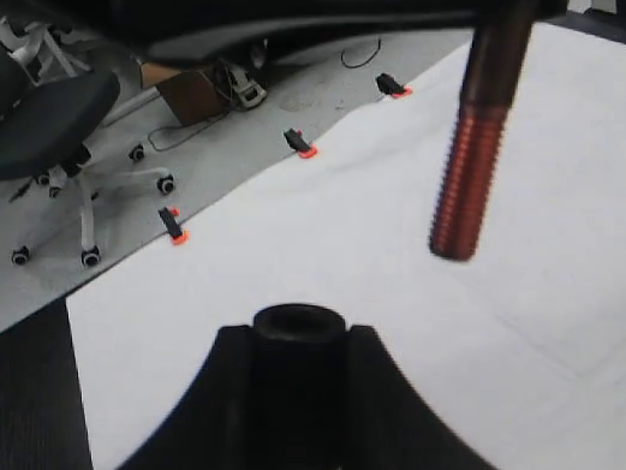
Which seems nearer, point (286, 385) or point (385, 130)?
point (286, 385)

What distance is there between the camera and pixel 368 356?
104 millimetres

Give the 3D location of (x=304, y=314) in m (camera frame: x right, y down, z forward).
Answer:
(-0.002, 0.016, 0.120)

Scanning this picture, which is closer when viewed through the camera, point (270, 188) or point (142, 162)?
point (270, 188)

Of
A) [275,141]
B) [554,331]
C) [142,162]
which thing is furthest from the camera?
[142,162]

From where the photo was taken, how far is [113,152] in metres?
2.343

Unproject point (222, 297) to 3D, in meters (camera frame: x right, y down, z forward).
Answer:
(-0.078, 0.054, 0.516)

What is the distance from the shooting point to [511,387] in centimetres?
36.7

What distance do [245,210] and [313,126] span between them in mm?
1369

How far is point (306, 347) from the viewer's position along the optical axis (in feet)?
0.345

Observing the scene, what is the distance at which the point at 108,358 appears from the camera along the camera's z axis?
518 millimetres

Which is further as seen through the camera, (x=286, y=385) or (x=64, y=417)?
(x=64, y=417)

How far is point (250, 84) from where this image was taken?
7.085ft

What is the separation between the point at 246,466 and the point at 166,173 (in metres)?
1.948

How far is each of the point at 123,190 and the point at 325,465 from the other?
6.850ft

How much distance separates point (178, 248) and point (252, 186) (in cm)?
9.9

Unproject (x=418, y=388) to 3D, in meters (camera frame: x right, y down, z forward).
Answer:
(0.067, 0.097, 0.389)

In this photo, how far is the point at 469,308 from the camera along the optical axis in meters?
0.416

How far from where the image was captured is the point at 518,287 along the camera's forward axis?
0.413 m

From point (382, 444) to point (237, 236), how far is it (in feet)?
1.626

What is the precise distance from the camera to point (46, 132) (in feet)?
5.679

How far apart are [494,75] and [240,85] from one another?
2.126 meters

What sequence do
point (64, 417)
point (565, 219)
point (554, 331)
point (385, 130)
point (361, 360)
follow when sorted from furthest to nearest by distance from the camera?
point (385, 130) > point (64, 417) > point (565, 219) > point (554, 331) > point (361, 360)
